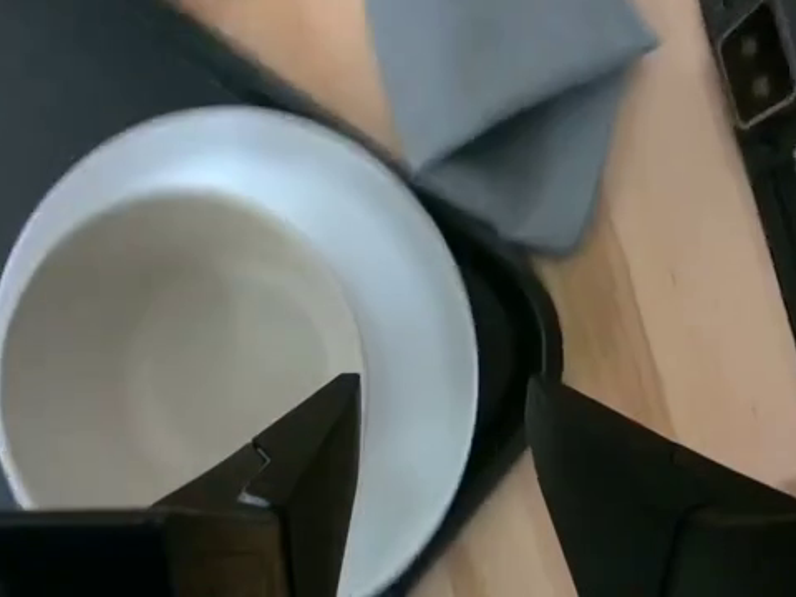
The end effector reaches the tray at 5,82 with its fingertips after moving 0.264 metres to the left, 0.073 metres up and 0.275 metres forward.
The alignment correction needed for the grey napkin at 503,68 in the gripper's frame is 0.044 metres to the right and 0.075 metres up.
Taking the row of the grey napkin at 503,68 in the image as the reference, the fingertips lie below it.
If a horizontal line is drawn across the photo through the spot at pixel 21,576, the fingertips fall above it.
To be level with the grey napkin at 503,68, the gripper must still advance 0.205 metres.
